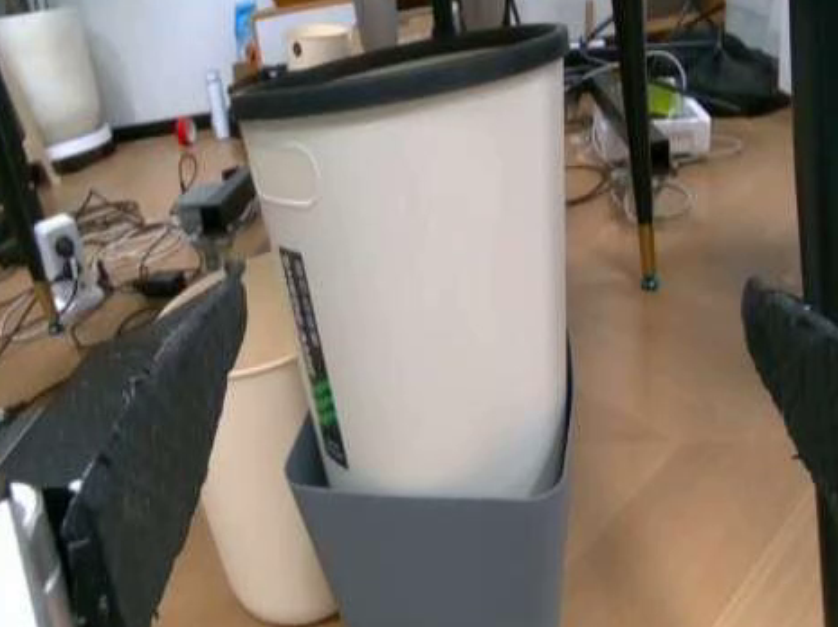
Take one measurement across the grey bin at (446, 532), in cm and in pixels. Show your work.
Actual span ≈ 17.6 cm
Edges: (310, 536), (564, 530)
Span in the image = √((564 − 310)² + (536 − 530)²) = 254 px
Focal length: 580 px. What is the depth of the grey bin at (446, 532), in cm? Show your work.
Distance = focal length × actual span / span in the image = 580 × 17.6 / 254 = 40.2 cm
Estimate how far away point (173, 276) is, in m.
1.351
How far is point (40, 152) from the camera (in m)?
2.340
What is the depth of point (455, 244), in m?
0.325
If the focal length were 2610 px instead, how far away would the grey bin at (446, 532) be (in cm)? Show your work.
Distance = focal length × actual span / span in the image = 2610 × 17.6 / 254 = 180.9 cm
